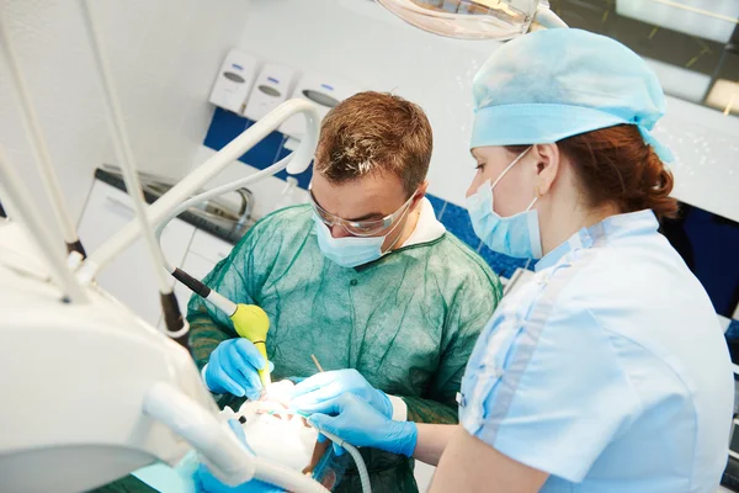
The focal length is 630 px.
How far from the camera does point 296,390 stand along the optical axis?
4.34ft

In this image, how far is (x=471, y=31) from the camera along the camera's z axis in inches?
54.5

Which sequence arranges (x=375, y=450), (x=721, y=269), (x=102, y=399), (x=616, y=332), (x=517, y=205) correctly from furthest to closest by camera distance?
(x=721, y=269), (x=375, y=450), (x=517, y=205), (x=616, y=332), (x=102, y=399)

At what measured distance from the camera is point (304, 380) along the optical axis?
4.48 feet

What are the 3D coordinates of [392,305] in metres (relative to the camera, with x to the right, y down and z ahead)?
(0.05, 0.14, 1.52)

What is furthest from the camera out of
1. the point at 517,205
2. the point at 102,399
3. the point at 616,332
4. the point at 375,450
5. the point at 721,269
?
the point at 721,269

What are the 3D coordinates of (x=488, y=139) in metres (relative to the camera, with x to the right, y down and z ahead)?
(0.23, -0.20, 1.20)

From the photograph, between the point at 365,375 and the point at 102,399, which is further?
the point at 365,375

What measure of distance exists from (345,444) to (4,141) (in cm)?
248

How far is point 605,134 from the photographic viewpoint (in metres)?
1.06

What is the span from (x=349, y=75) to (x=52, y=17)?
1.53m

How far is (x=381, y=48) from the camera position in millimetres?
3549

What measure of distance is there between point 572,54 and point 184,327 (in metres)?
0.83

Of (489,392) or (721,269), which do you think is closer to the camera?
(489,392)

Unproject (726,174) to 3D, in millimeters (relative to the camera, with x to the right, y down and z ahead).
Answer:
(1653, -334, 2924)

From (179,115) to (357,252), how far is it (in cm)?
264

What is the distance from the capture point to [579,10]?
10.7 ft

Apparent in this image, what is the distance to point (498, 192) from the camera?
1191 millimetres

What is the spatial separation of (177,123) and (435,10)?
2.80m

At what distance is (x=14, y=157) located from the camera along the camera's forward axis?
9.78ft

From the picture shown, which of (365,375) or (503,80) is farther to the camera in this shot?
(365,375)

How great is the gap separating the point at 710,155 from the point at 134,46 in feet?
9.62

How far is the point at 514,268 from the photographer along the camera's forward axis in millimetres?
3262
